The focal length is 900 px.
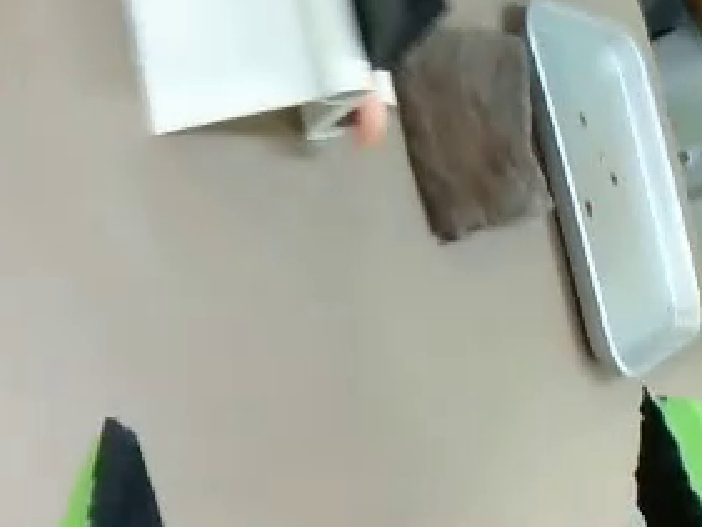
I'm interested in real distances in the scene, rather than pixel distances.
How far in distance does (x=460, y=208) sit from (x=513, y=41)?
19.4 centimetres

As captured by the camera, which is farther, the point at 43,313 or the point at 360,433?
the point at 360,433

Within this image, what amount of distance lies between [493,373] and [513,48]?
27.7 centimetres

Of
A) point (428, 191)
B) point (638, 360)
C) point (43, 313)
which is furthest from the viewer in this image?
point (638, 360)

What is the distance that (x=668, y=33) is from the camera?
4.044 meters

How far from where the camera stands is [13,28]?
0.385 meters

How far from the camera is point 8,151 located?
373 millimetres

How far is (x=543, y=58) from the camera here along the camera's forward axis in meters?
0.840

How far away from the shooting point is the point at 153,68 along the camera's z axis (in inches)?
17.35

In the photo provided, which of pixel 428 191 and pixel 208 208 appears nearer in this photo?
pixel 208 208

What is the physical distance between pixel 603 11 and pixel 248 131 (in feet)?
2.233

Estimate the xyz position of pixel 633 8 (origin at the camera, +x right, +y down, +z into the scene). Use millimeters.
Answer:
(375, -338, 1127)

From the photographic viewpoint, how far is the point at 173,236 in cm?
44.0

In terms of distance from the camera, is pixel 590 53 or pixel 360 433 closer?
pixel 360 433

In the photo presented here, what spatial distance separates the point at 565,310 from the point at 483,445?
0.635 ft

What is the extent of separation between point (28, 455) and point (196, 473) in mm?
91

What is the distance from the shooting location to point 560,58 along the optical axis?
0.879m

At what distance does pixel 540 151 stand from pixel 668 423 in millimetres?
689

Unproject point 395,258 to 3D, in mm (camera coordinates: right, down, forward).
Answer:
(29, -3, 581)

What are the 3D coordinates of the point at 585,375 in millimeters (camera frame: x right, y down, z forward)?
(205, 100, 769)

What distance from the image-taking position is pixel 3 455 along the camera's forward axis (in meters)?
0.342

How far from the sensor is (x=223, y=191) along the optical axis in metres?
0.472

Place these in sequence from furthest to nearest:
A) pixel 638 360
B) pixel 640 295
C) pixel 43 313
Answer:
pixel 640 295, pixel 638 360, pixel 43 313
